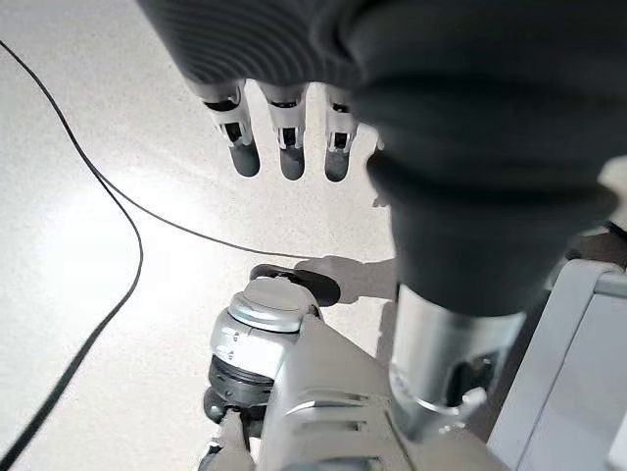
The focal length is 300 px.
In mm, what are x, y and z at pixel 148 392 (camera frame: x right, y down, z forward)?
(-335, 277, 628)

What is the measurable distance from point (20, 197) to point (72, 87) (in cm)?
22.8

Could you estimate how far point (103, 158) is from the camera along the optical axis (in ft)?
1.90

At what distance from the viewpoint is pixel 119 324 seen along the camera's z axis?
2.002ft

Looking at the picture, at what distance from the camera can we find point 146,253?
1.974ft

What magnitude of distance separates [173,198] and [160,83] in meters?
0.21

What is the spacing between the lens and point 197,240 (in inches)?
23.93

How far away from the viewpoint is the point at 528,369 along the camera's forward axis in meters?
0.63

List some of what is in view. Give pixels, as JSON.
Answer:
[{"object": "cable", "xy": [128, 295]}]

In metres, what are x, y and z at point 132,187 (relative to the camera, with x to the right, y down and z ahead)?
(-0.343, -0.138, 0.587)

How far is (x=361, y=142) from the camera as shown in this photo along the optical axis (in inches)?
24.99

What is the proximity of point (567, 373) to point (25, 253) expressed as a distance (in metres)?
1.04

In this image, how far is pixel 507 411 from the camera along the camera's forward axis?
2.057 ft

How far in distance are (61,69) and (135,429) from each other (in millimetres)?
716

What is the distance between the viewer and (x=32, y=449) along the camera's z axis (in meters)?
0.62
